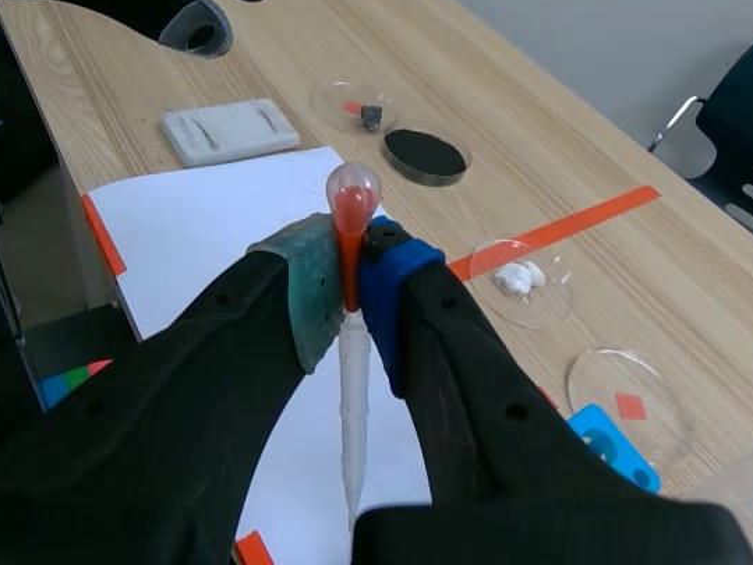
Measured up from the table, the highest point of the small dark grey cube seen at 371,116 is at 2 cm.
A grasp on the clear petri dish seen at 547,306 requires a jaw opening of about 9 cm.
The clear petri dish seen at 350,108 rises 2 cm from the table.
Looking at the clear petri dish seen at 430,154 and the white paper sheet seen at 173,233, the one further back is the clear petri dish.
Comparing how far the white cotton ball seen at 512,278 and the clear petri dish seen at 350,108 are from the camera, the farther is the clear petri dish.
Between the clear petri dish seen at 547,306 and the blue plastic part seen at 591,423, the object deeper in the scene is the clear petri dish.
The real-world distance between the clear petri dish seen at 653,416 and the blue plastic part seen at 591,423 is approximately 14 cm.
